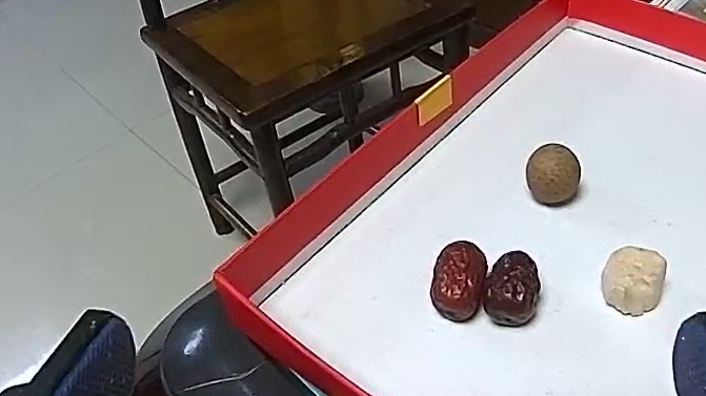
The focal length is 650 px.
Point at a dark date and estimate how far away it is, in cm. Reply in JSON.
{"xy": [461, 267], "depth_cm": 21.4}
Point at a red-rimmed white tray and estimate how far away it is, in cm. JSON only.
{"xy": [694, 124], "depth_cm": 29.3}
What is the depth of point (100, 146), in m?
1.666
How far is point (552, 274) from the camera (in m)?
0.227
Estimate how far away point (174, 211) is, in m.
1.427
